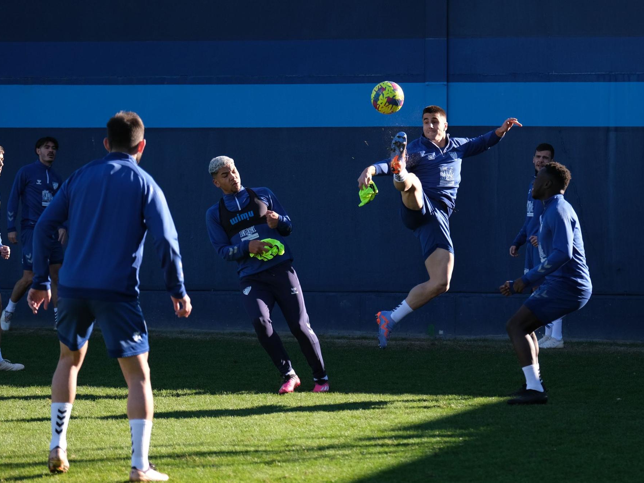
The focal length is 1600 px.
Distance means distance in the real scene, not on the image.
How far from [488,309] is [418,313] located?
910 millimetres

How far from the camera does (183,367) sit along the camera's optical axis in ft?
53.9

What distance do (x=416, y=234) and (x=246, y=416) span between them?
427 cm

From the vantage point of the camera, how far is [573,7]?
20.6 m

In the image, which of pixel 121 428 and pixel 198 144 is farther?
pixel 198 144

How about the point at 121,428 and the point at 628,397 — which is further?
the point at 628,397

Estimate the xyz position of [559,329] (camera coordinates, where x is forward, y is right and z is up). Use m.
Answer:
(19.37, 2.87, -1.07)

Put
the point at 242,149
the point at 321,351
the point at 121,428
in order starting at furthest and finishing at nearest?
the point at 242,149 → the point at 321,351 → the point at 121,428

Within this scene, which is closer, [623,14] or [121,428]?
[121,428]

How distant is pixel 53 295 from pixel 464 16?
6.46m

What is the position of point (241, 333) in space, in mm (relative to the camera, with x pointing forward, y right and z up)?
(21013, -1059, -1212)

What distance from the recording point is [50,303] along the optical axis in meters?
21.2

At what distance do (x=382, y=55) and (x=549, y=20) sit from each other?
2.22 meters

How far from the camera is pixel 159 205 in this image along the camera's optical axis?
28.2 feet

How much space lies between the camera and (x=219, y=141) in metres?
21.7

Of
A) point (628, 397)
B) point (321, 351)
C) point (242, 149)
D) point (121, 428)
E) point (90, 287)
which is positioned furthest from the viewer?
point (242, 149)

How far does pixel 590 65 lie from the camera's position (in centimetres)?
2063

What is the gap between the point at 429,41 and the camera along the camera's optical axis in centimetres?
2085

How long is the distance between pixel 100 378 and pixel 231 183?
100 inches

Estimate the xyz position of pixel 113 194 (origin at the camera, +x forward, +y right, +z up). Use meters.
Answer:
(8.47, -1.10, 0.25)

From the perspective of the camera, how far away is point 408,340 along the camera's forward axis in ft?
66.6

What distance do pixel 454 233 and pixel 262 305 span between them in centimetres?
753

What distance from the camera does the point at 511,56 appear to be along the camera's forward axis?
20820mm
